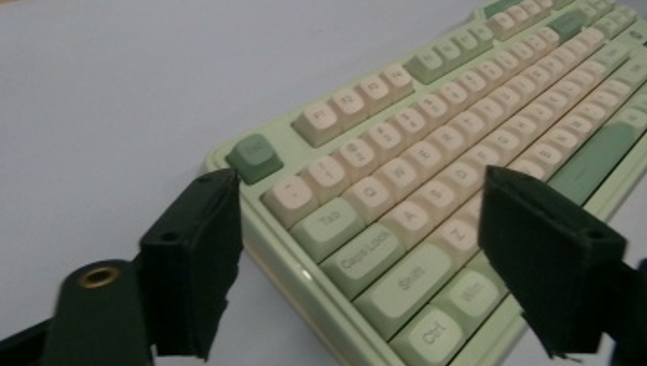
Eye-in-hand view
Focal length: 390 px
Prompt: Pick the farther one: point <339, 115> or point <194, 214>.
Response: point <339, 115>

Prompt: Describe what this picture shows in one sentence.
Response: A light green keyboard with cream and green keys sits on a plain pale surface, with the black fingers of a gripper in the foreground.

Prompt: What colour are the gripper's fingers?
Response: Black

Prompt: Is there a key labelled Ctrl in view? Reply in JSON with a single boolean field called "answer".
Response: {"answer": true}

